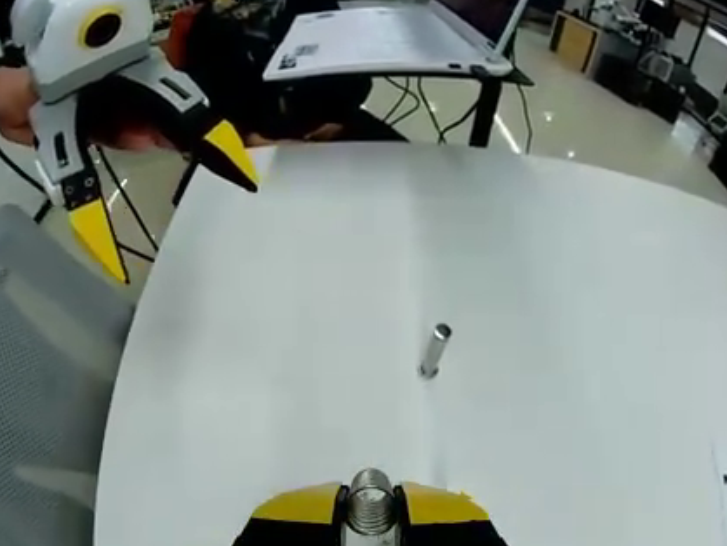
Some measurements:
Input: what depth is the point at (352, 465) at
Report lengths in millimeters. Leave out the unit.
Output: 222
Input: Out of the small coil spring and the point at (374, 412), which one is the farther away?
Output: point at (374, 412)
